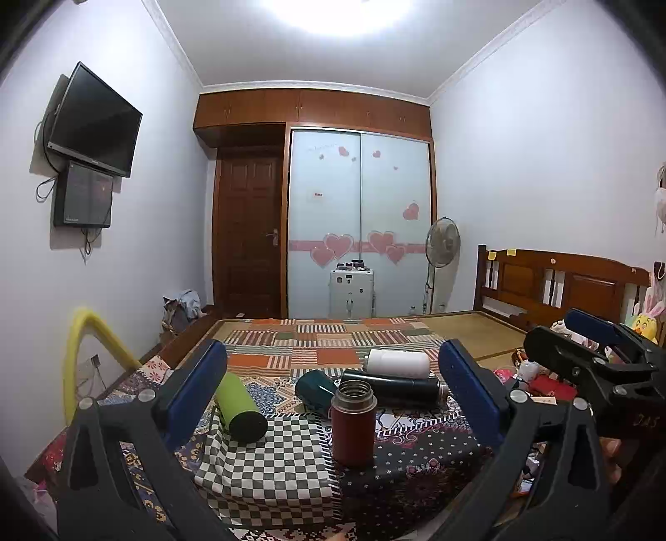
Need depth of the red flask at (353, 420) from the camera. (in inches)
10.7 in
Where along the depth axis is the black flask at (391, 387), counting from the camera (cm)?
42.2 cm
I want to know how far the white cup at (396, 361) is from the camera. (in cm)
48.6 cm
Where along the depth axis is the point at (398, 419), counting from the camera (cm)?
39.1 cm
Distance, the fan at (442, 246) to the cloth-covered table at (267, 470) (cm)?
203.6 cm
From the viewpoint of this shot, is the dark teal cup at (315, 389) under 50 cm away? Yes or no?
yes
